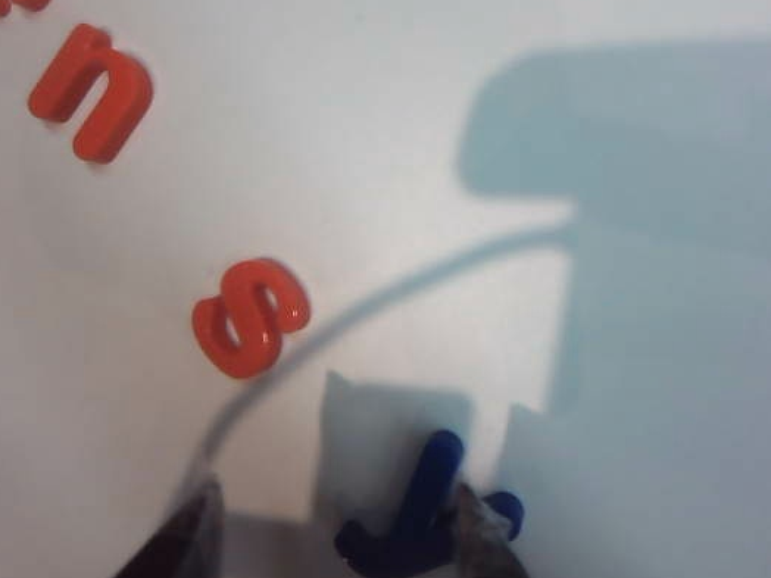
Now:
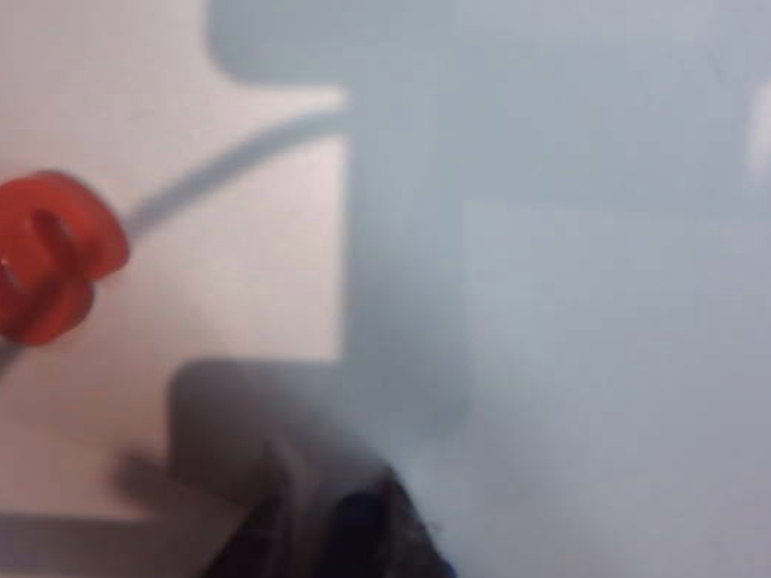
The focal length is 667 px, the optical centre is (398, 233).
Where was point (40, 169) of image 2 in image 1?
[259, 257]
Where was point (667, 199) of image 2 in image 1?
[710, 294]
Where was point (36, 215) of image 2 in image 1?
[255, 287]
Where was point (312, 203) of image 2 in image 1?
[439, 287]
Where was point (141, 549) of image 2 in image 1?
[294, 555]
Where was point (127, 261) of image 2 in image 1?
[308, 323]
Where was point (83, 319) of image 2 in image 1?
[274, 362]
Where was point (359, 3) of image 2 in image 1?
[478, 150]
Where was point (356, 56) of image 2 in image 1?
[475, 185]
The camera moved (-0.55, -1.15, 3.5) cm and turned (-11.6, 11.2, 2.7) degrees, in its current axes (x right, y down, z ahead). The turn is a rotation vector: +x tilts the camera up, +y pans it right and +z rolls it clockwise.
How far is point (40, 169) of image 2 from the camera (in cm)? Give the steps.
In image 1: (259, 257)
Lens distortion: small
Without the rotation = (259, 257) rotated by (11.6, -11.2, -2.7) degrees = (110, 128)
Parallax in x = 110 − 40 = 70 px
Pixels from centre = 110 − 398 = -288 px
Depth = (focal length × move right − pixels from centre × move ahead) / parallax = (667 × (-0.55) − (-288) × 3.5) / 70 = (-366.85 − (-1008)) / 70 = 641.15 / 70 = 9.2 cm
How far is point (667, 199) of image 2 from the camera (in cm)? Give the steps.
In image 1: (710, 294)
Lens distortion: small
Without the rotation = (710, 294) rotated by (11.6, -11.2, -2.7) degrees = (563, 148)
Parallax in x = 563 − 667 = -104 px
Pixels from centre = 563 − 398 = 165 px
Depth = (focal length × move right − pixels from centre × move ahead) / parallax = (667 × (-0.55) − 165 × 3.5) / (-104) = (-366.85 − 577.5) / (-104) = -944.35 / (-104) = 9.1 cm
